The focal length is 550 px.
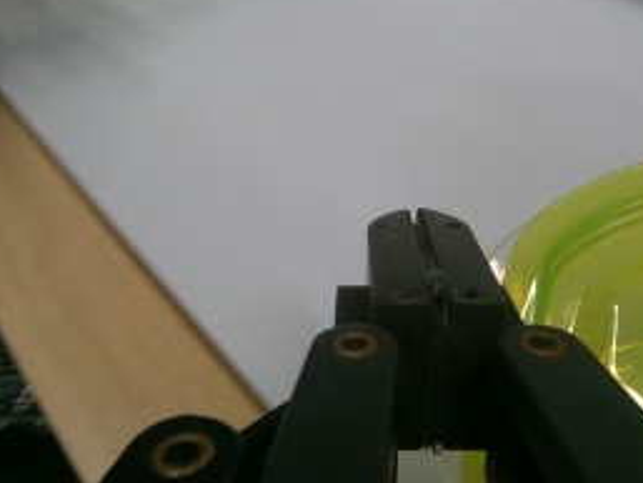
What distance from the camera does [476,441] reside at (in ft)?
0.257

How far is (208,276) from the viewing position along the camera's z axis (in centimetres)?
19.6

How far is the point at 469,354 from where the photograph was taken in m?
0.078

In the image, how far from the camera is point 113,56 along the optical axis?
26.1cm

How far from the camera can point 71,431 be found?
19.7cm

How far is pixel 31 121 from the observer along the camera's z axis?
10.00 inches

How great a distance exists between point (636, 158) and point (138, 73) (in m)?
0.210

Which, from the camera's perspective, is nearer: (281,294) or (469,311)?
(469,311)

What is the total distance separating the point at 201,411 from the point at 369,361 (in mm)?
131

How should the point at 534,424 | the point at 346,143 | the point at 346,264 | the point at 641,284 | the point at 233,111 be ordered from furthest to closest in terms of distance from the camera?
the point at 233,111, the point at 346,143, the point at 346,264, the point at 641,284, the point at 534,424

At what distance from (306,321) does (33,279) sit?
0.398ft

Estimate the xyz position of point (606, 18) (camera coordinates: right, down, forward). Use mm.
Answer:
(113, -88, 203)

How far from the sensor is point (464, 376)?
0.258ft

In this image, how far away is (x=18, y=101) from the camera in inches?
10.33

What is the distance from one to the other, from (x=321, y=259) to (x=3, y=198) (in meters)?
0.156

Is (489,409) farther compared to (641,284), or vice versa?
(641,284)

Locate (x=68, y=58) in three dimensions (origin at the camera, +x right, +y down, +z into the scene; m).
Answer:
(-0.121, -0.088, 0.268)

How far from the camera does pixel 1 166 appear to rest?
26.1 cm

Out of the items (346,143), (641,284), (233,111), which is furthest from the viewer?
(233,111)

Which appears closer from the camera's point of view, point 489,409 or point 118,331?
point 489,409

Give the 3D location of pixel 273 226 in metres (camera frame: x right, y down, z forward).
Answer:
(-0.017, -0.006, 0.198)

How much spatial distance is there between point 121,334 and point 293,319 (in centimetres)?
7.0

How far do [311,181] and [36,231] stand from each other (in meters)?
0.123
